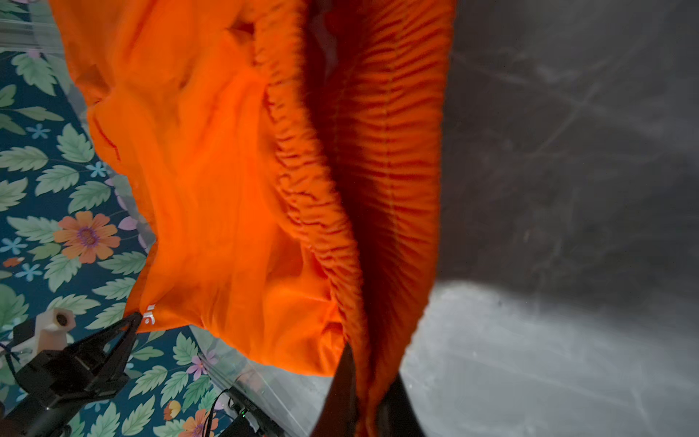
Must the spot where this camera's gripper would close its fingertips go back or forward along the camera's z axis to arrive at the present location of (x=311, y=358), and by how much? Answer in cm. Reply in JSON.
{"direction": "forward", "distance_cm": 6.0}

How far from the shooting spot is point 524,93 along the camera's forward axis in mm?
69

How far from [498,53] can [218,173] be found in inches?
7.08

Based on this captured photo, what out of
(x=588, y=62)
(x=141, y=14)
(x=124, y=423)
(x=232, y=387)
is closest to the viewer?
(x=588, y=62)

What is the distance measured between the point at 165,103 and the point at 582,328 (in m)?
0.27

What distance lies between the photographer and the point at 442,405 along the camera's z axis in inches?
5.42

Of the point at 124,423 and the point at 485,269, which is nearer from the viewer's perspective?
the point at 485,269

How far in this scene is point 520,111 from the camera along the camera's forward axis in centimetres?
7.1

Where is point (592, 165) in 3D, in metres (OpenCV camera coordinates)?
(0.062, -0.012, 0.066)

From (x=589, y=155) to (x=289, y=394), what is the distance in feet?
1.14

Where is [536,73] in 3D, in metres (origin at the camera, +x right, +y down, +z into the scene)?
(0.046, -0.035, 0.067)

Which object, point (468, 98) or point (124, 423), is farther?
point (124, 423)

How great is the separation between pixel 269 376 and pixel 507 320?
330 millimetres

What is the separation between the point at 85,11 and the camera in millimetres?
208

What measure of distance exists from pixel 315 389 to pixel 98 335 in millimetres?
342

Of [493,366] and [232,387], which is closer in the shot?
[493,366]

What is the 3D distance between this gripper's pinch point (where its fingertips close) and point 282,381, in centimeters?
25.9

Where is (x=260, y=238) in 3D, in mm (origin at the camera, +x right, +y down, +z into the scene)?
(-68, 17, 159)

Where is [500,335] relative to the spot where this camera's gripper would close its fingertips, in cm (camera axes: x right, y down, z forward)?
(5.7, -0.2, 0.7)

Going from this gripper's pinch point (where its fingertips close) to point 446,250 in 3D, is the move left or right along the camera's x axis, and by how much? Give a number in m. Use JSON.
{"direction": "right", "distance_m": 0.035}

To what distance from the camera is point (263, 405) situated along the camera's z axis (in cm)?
39.6

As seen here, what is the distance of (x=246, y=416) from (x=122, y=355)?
0.690 ft

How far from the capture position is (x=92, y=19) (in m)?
0.20

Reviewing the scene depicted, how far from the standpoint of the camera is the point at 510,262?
8.8 cm

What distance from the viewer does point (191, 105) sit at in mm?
148

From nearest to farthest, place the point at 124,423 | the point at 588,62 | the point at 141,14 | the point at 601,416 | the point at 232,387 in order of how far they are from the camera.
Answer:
the point at 588,62, the point at 601,416, the point at 141,14, the point at 232,387, the point at 124,423

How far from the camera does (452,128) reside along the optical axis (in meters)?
0.08
